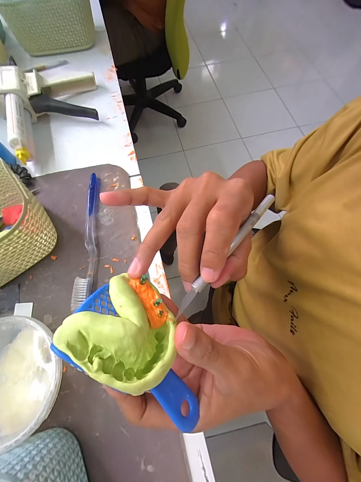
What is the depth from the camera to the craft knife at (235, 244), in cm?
15.7
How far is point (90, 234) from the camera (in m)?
0.256
